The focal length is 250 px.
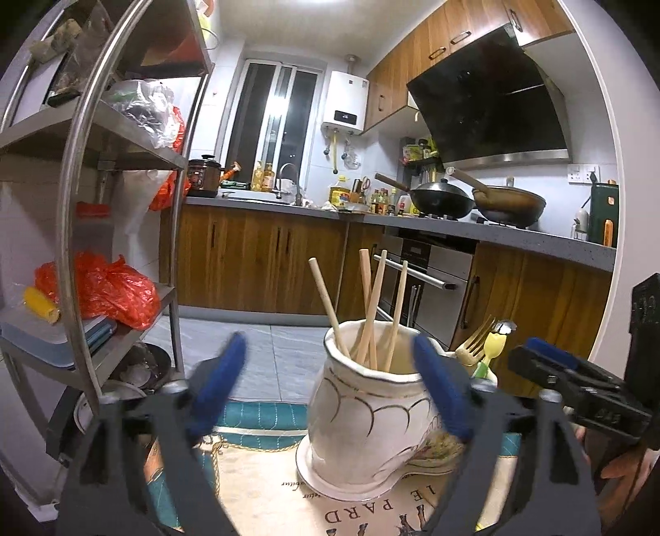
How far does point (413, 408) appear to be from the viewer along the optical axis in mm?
133

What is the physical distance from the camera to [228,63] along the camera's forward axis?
1.48m

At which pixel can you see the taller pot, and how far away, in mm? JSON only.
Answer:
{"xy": [371, 421], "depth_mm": 130}

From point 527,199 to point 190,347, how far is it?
1668mm

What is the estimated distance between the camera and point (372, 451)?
13.0cm

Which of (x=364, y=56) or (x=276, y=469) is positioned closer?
(x=276, y=469)

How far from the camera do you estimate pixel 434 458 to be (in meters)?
0.17

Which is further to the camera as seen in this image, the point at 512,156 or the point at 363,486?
the point at 512,156

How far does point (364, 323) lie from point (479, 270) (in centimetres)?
55.9

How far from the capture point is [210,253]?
1439 mm

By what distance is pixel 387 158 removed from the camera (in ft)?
6.20

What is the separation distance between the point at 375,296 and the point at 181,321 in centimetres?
160.9

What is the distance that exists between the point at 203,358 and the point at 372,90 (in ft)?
7.54

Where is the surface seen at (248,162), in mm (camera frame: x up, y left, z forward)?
(935, 683, 1988)

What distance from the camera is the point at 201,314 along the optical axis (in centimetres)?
150.5

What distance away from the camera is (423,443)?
0.15 m

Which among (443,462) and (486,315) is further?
(486,315)

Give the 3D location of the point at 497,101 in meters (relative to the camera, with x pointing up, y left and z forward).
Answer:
(0.779, -0.784, 0.771)
